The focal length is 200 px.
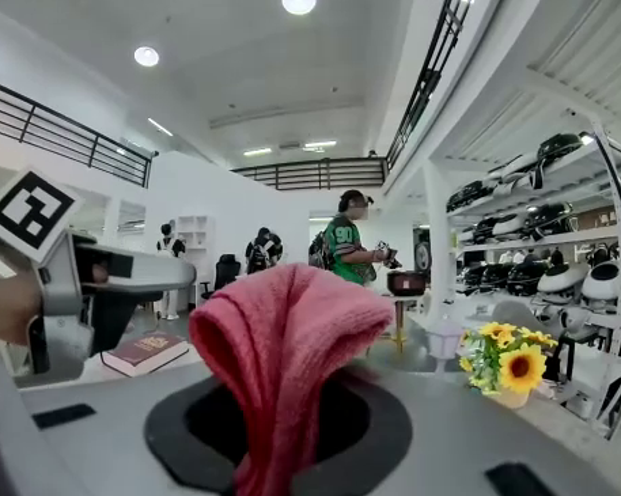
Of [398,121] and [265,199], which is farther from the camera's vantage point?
[398,121]

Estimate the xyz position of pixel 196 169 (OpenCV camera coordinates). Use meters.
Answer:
(-2.402, -1.707, 3.796)

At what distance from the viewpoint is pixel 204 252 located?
358.7 cm

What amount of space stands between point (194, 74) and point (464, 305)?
7.25m

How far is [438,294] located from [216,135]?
324.96 inches

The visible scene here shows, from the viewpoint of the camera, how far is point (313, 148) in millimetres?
7696

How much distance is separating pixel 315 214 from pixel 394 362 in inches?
160.83

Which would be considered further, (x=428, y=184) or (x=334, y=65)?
(x=334, y=65)

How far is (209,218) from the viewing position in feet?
11.95

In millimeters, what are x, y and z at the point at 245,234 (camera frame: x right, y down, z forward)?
(-1213, -258, 3674)

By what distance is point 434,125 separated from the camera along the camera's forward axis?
2.09 metres

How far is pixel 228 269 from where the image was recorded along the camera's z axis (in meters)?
3.54

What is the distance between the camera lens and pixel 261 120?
6.17m

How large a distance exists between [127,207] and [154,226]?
1153 mm

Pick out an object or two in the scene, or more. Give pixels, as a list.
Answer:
- cloth (279, 358)

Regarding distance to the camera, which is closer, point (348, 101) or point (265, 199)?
point (265, 199)

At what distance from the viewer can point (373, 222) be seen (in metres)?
5.70

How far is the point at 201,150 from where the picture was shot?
646.9 cm
